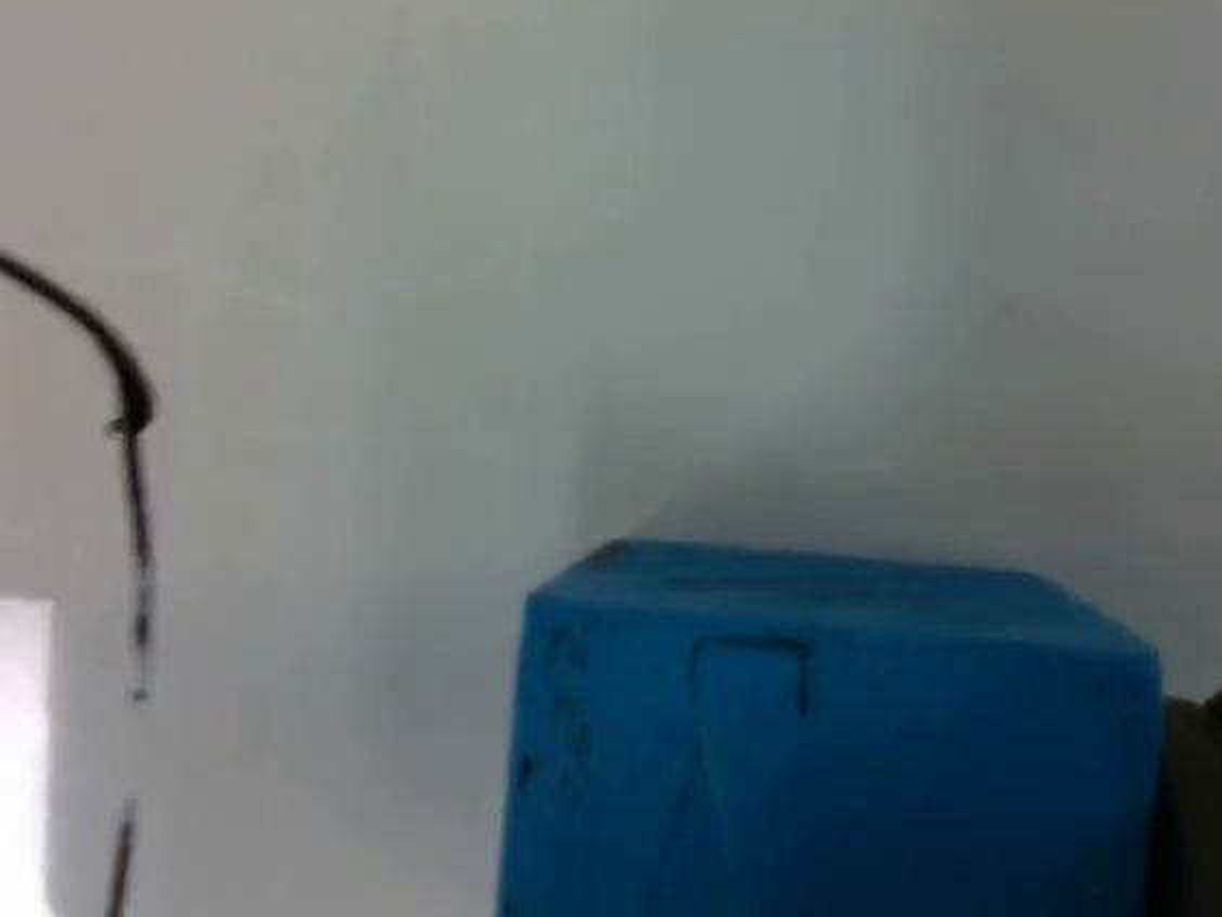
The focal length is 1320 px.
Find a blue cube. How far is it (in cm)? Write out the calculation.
Location: (763, 733)
Opposite edges: (514, 729), (1160, 729)
Span in the image = 1160 − 514 = 646 px
Actual span ≈ 4.8 cm
Distance from the camera = focal length × actual span / span in the image = 1320 × 4.8 / 646 = 9.8 cm
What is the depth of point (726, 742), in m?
0.100
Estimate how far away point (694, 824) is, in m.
0.099
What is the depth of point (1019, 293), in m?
0.150
